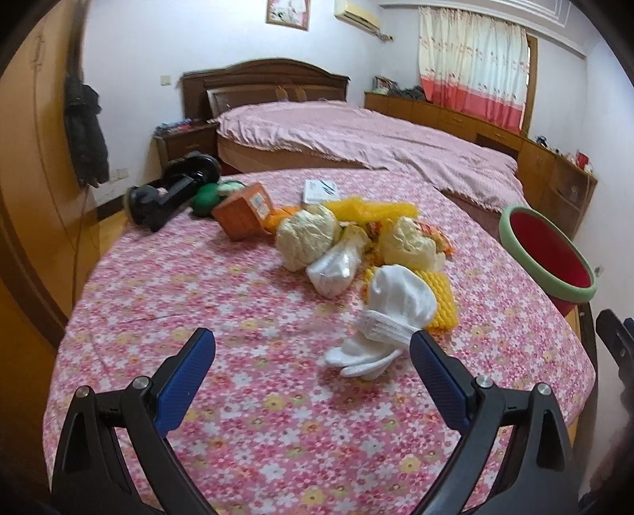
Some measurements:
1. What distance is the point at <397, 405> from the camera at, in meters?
0.134 m
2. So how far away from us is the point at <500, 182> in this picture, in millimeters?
687 mm
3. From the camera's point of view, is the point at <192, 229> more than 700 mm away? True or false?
false
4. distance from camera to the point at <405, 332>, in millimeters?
140 mm
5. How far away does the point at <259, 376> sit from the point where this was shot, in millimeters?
151 mm
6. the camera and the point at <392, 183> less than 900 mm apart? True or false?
true
